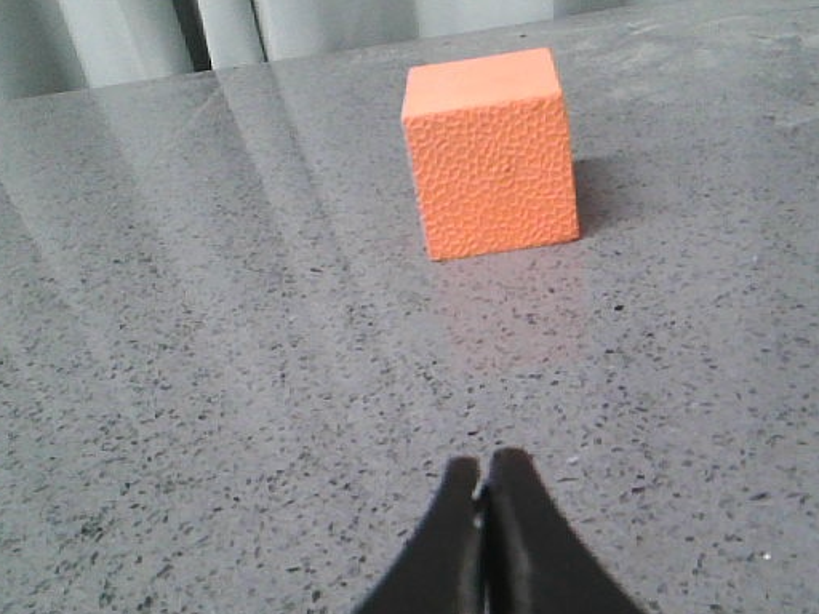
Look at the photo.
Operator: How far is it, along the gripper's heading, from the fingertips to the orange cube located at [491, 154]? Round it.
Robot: Approx. 8 in.
